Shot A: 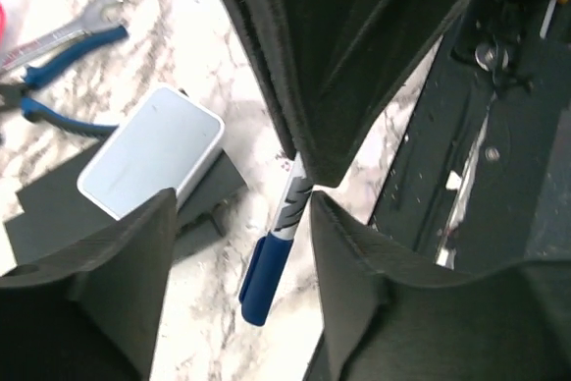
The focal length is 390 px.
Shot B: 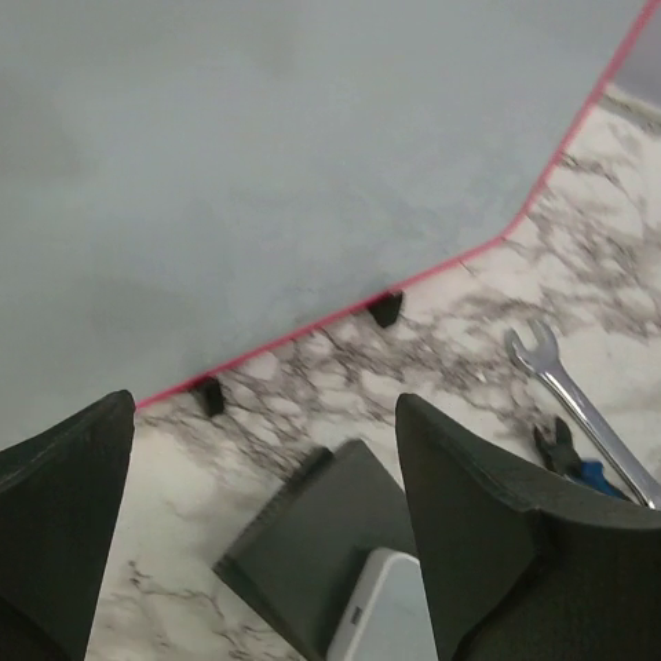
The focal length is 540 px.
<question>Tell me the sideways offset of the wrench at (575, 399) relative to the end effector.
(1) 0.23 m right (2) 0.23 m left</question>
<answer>1</answer>
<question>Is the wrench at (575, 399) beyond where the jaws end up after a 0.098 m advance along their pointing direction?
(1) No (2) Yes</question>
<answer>2</answer>
